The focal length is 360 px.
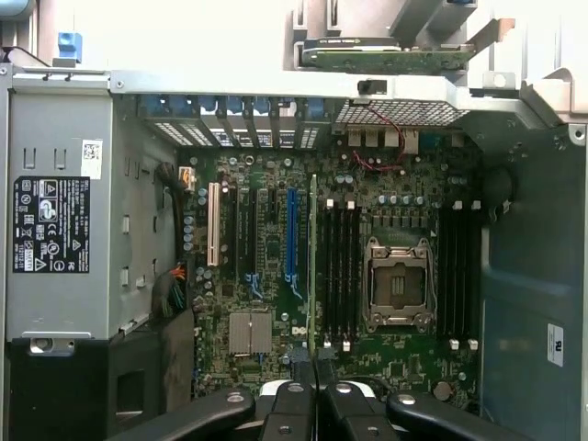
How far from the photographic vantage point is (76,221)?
23.8 centimetres

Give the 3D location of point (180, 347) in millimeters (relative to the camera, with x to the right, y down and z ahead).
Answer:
(-99, 108, 316)

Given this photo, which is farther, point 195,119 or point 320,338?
point 320,338

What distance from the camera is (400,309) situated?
0.39 m

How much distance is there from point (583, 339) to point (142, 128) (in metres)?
0.36

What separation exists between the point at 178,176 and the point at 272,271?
137 mm

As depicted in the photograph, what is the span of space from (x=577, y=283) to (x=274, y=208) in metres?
0.26

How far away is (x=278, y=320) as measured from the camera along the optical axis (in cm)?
38.7

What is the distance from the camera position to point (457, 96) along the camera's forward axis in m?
0.25

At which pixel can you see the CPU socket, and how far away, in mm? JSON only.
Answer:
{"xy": [398, 286], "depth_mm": 388}

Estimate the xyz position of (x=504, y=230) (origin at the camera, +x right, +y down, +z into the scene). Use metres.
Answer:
(0.210, 0.005, 0.356)

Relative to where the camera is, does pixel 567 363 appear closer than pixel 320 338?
Yes

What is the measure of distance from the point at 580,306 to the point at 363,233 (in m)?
0.19

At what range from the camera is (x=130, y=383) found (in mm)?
254

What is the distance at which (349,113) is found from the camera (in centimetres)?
32.4

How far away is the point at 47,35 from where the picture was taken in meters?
0.40

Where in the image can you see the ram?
[313,257]

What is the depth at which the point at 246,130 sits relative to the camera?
314mm

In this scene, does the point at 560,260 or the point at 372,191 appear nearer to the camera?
the point at 560,260
